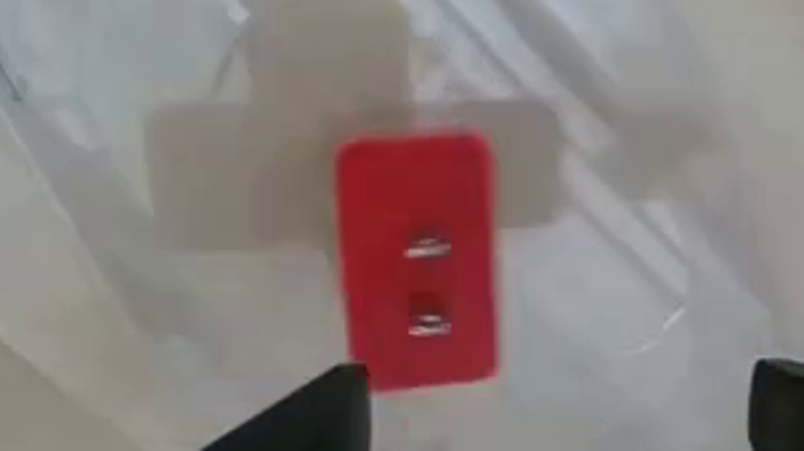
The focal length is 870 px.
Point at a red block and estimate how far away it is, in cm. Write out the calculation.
Pixel: (417, 261)
Edge pixels: (410, 132), (428, 386)
Size in pixels = √((428 - 410)² + (386 - 132)²) = 255 px
Physical size ≈ 4.6 cm
Distance from the camera = focal length × physical size / size in pixels = 870 × 4.6 / 255 = 15.7 cm
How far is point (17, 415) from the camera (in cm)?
20.5
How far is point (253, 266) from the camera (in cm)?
20.6
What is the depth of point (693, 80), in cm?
21.4
